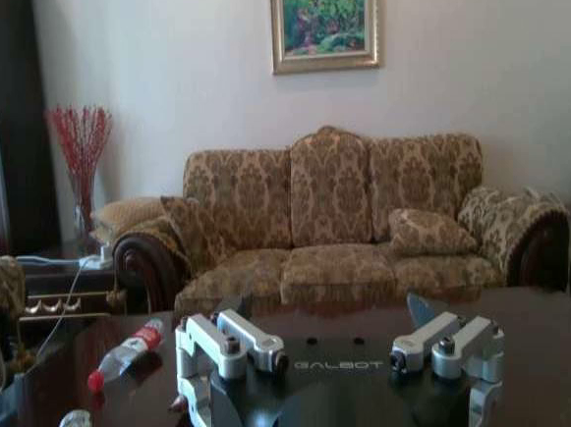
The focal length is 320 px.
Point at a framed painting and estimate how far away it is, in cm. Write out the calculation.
Pixel: (325, 14)
Edges: (271, 15), (378, 11)
Span in pixels = sqrt((378 - 271)^2 + (15 - 11)^2) = 107 px
Physical span ≈ 78.3 cm
Distance from the camera = focal length * physical span / span in pixels = 320 * 78.3 / 107 = 234.2 cm
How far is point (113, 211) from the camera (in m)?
2.033
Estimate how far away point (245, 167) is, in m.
2.163
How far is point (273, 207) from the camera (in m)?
2.127
